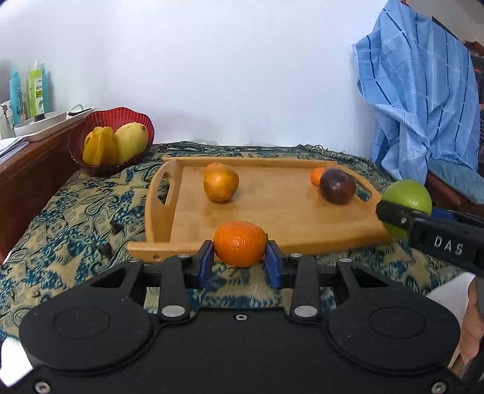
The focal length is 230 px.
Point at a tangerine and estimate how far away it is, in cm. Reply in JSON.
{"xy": [239, 242], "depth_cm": 14.1}
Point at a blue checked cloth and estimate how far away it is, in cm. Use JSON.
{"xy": [416, 73], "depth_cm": 47.3}
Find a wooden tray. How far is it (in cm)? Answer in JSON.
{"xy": [276, 196], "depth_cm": 36.2}
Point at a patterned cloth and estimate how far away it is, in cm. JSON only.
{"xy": [56, 255], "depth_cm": 21.2}
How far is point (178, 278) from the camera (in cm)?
8.0
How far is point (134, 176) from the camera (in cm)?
39.2
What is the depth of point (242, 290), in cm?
21.3
